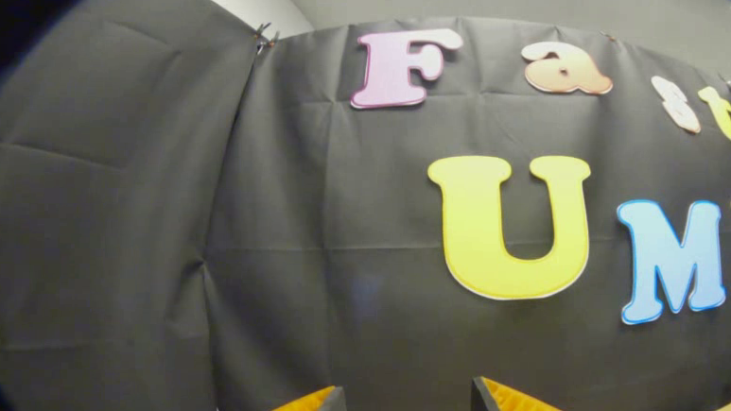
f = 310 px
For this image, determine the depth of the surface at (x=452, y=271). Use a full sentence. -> Looking through the camera, the surface at (x=452, y=271) is about 56.4 cm away.
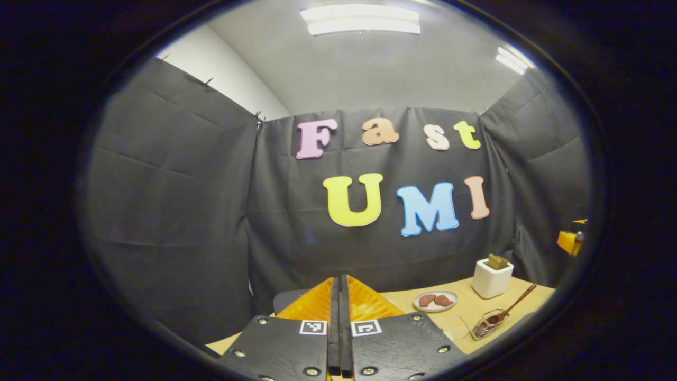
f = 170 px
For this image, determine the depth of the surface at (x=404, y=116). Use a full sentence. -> Looking through the camera, the surface at (x=404, y=116) is about 122.4 cm away.
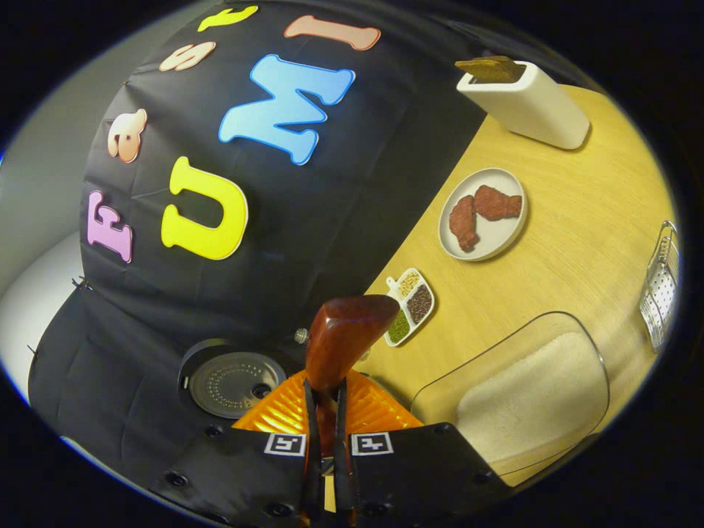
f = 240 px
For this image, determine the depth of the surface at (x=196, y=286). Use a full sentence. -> Looking through the camera, the surface at (x=196, y=286) is about 82.0 cm away.
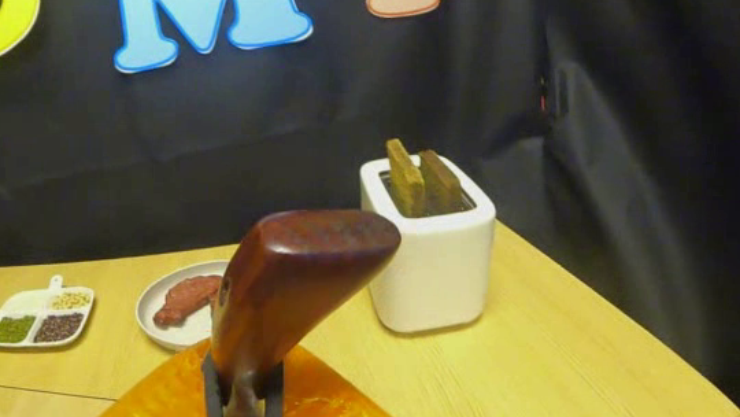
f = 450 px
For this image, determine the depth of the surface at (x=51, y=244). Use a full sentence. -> Looking through the camera, the surface at (x=51, y=244) is about 75.7 cm away.
